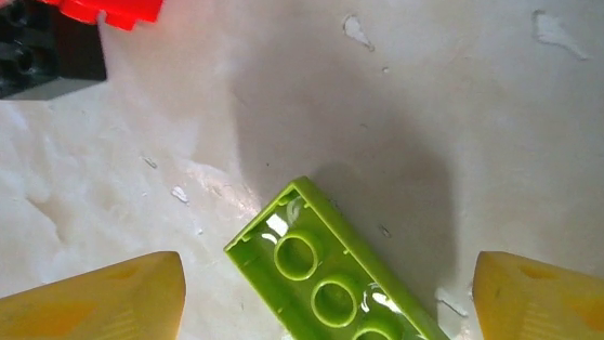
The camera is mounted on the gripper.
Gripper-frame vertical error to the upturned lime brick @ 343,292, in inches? In the gripper's frame, the vertical correction needed to align with the upturned lime brick @ 343,292 is 1.0 in down.
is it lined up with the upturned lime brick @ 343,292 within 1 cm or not nope
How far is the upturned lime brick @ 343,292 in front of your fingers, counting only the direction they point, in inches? The approach depth from the fingertips to the upturned lime brick @ 343,292 is about 0.7 in.
